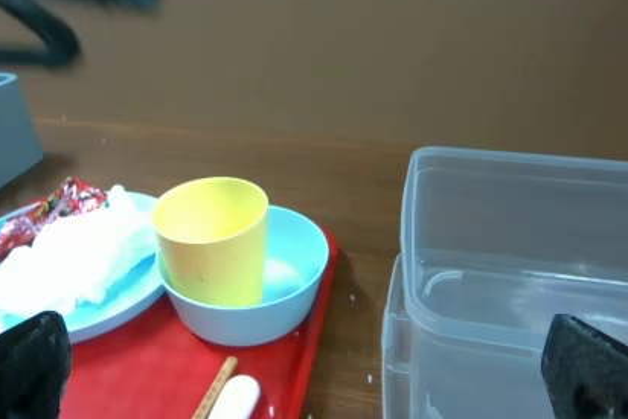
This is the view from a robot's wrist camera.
Question: To tow the yellow cup seen at (211, 211) closer to the centre of the photo, which side of it should the rope be tied to, right or left?
A. left
B. right
Answer: B

Question: If the yellow cup seen at (211, 211) gets towed away from the middle of the image, which side goes last, right or left?
A. right
B. left
Answer: A

